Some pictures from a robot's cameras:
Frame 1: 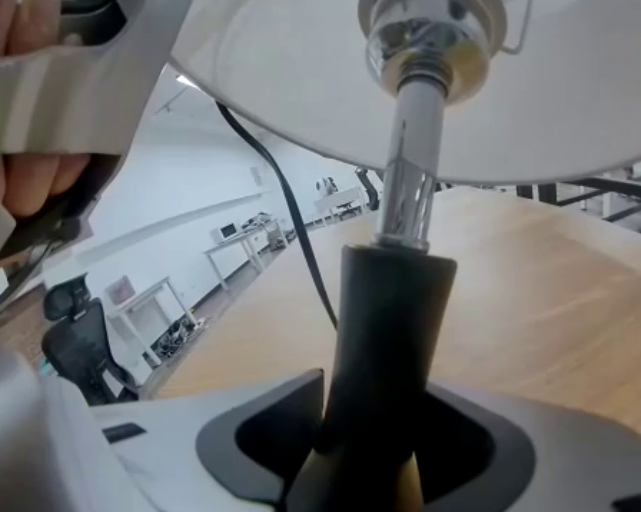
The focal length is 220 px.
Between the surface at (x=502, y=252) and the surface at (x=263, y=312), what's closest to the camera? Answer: The surface at (x=502, y=252)
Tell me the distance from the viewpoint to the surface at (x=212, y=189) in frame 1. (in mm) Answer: 4064mm
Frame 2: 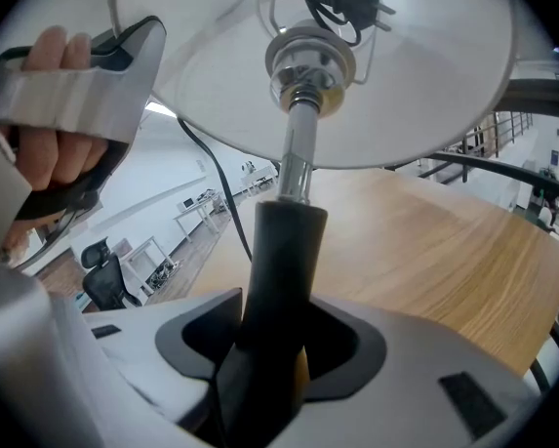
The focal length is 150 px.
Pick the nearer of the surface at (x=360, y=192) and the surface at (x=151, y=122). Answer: The surface at (x=360, y=192)
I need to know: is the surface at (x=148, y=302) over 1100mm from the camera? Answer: Yep
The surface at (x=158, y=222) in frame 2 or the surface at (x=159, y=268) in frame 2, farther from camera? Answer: The surface at (x=158, y=222) in frame 2
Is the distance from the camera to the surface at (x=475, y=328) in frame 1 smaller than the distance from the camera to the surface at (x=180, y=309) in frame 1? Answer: Yep
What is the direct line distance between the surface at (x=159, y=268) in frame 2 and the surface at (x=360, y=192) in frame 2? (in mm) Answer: 3232mm
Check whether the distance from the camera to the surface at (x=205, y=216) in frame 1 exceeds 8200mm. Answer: Nope
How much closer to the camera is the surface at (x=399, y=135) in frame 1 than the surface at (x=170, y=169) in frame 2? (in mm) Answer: 3358mm
